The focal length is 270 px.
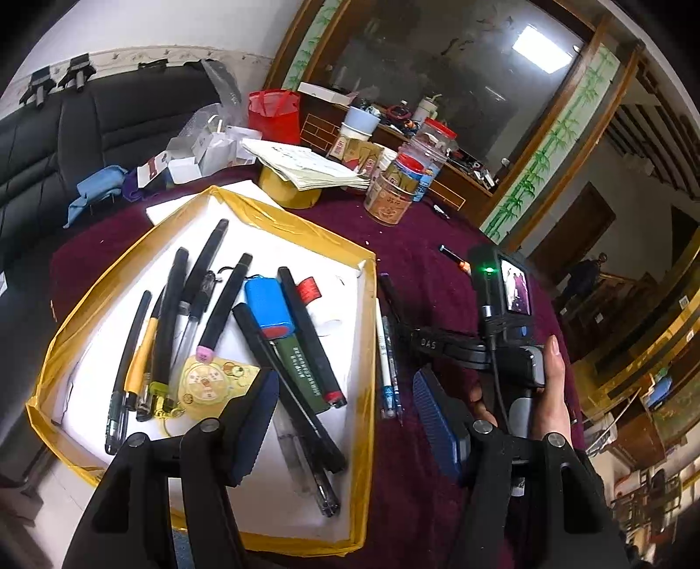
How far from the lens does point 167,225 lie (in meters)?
0.217

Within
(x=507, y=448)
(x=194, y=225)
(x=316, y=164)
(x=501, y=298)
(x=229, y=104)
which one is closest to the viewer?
(x=507, y=448)

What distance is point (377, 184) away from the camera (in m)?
0.458

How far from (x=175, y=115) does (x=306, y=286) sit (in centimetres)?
116.6

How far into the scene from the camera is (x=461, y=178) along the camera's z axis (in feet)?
3.741

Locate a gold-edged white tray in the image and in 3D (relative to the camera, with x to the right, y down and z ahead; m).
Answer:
(368, 333), at (0.021, 0.030, 0.248)

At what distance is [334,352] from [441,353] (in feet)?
0.331

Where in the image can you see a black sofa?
(53, 145)

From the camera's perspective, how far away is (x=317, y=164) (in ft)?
1.395

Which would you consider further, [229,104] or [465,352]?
[229,104]

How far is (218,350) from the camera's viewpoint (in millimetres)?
197

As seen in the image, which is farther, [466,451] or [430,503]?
[430,503]

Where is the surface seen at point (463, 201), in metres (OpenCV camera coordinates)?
(0.599, -0.510, 1.208)

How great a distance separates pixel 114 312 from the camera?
0.163 meters

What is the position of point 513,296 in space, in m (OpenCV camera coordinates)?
(0.132, -0.003, 0.182)

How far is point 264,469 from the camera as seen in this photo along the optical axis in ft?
0.498

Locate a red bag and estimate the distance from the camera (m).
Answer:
(274, 114), 0.894 m

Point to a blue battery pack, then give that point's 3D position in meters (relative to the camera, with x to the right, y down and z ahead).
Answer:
[268, 307], at (-0.065, 0.005, 0.220)

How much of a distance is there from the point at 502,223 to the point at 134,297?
5.348 ft

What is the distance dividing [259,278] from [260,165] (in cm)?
31.2

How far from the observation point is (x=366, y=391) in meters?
0.198
